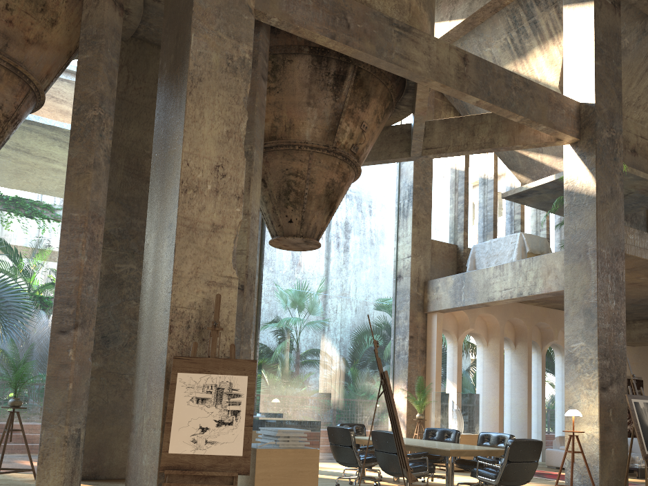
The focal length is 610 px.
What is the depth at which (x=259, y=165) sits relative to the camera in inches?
309

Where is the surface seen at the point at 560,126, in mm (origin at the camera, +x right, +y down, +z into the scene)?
(3800, -1839, 10124)

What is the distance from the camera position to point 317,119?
9.00 m

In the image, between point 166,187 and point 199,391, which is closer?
point 199,391

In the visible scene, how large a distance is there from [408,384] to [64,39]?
9007 millimetres

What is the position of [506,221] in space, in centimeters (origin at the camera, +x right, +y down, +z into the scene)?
(1616, -180, 5470)

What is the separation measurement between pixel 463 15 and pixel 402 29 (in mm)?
5670

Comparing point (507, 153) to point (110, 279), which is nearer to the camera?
point (110, 279)

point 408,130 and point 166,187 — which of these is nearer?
point 166,187

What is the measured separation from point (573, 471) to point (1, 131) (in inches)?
366

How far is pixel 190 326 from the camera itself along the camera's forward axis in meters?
5.34

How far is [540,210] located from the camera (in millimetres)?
16369

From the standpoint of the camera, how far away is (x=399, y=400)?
13030 mm

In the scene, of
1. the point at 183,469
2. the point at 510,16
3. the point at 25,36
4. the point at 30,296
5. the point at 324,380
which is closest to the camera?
the point at 183,469

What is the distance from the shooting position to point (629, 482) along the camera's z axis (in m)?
10.9

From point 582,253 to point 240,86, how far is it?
6.41m

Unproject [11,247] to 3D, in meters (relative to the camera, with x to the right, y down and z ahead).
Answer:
(-21.50, 0.33, 41.97)

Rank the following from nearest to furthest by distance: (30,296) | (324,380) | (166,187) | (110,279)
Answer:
(166,187), (110,279), (30,296), (324,380)

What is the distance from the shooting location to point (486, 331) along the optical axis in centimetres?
1448

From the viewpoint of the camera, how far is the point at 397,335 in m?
13.5

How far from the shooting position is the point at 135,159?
9.08 metres

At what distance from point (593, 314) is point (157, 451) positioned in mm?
7178

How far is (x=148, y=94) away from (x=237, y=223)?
4488mm
